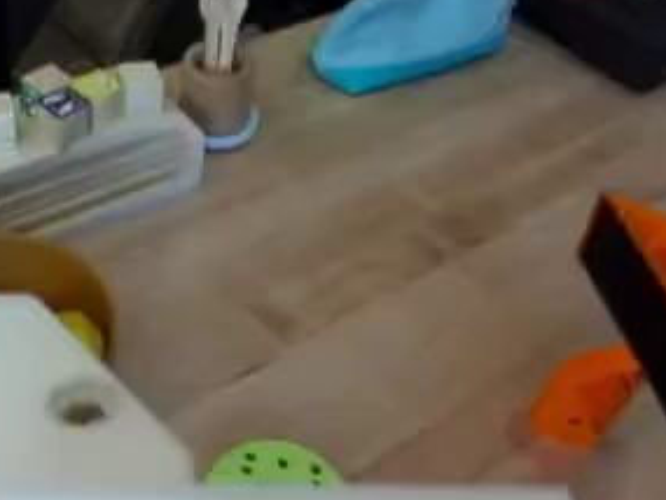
<question>Which one is closer to the lens, pixel x=480, y=473 or pixel x=12, y=31, in this image?
[A] pixel x=480, y=473 [B] pixel x=12, y=31</question>
<answer>[A] pixel x=480, y=473</answer>
<question>Next: pixel x=496, y=316 or pixel x=636, y=5, which is closer to the camera?
[A] pixel x=496, y=316 [B] pixel x=636, y=5</question>
<answer>[A] pixel x=496, y=316</answer>
<question>How far away from the viewer does pixel x=650, y=466 sit?
[A] 58 cm [B] 229 cm [C] 29 cm [D] 115 cm</question>
<answer>[A] 58 cm</answer>
<question>Looking at this photo, what's the depth of pixel x=333, y=267?
[A] 104 cm [B] 169 cm [C] 40 cm [D] 64 cm</question>
<answer>[D] 64 cm</answer>
